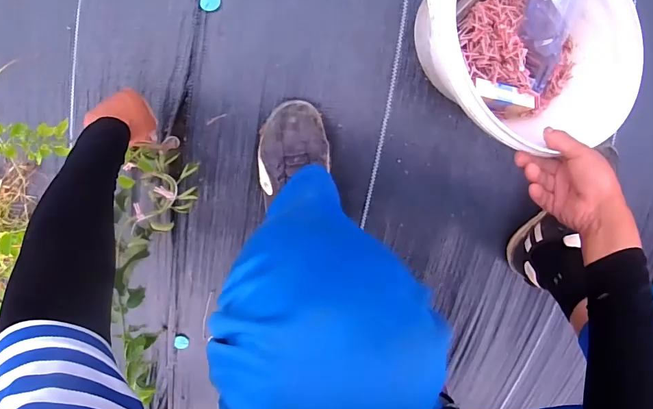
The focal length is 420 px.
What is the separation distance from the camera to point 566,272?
529 millimetres

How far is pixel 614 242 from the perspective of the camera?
32.3 cm

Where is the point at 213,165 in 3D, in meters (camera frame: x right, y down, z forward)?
(-0.168, -0.059, 0.616)

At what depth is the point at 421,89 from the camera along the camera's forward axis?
0.603 meters

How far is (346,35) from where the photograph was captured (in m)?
0.584

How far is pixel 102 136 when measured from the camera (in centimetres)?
37.2

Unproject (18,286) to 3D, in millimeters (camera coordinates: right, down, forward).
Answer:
(-219, 58, 239)

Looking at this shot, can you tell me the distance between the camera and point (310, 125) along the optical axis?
1.903 feet

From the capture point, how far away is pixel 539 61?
460 mm

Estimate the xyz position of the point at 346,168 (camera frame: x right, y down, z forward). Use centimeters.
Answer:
(3.1, -5.5, 64.1)

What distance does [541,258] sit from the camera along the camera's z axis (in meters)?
0.573

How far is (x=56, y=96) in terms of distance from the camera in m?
0.560

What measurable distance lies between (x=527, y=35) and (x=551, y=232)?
0.284 metres
